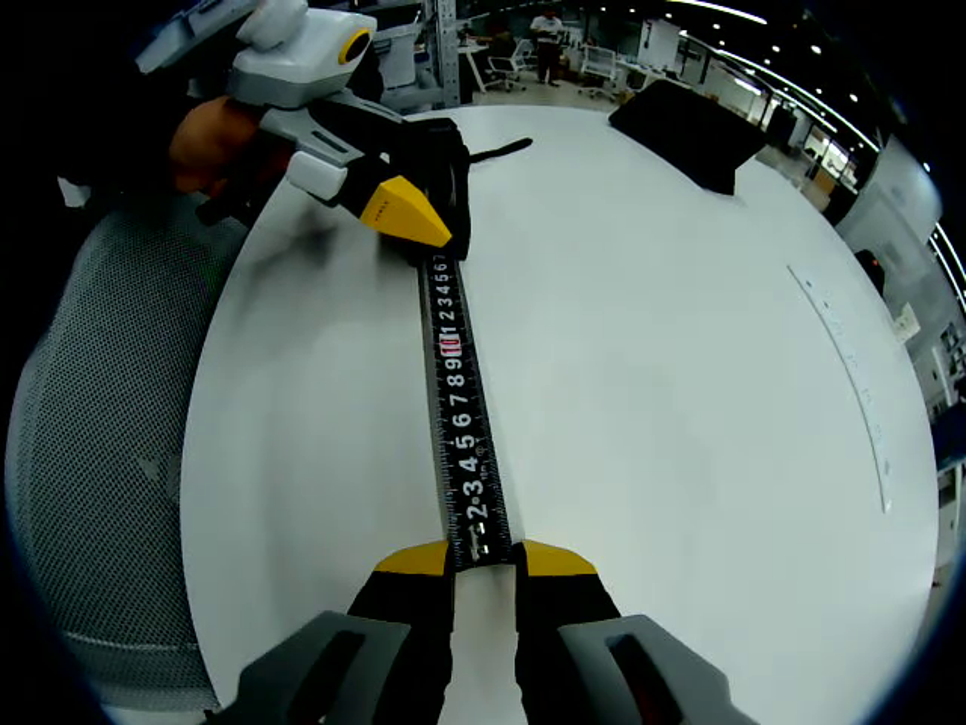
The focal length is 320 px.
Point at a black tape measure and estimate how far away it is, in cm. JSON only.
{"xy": [477, 529], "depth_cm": 10.8}
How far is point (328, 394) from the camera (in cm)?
15.7
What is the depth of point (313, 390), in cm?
15.9
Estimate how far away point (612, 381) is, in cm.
15.8
